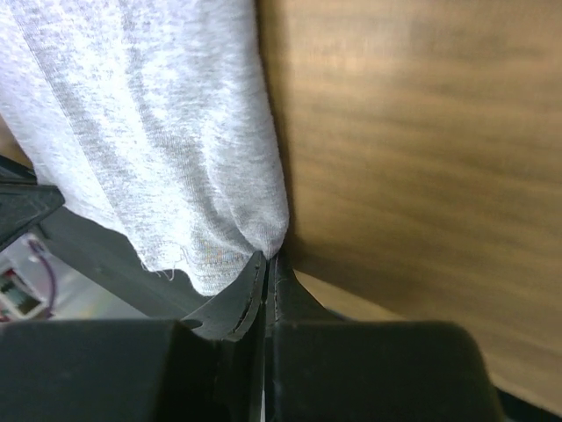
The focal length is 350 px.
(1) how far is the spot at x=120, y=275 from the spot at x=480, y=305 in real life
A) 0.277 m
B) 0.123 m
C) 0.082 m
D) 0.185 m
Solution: A
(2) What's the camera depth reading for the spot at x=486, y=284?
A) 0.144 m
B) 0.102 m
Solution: B
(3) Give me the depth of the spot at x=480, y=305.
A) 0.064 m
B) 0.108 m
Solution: B
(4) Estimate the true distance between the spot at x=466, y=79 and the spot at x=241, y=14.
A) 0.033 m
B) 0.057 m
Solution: B
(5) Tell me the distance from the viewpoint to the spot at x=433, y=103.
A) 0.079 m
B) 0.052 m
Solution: A
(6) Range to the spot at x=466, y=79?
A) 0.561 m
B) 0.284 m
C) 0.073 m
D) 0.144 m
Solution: C
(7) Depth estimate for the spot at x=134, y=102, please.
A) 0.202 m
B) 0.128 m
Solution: B
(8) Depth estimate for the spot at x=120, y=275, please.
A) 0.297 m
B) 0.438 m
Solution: A
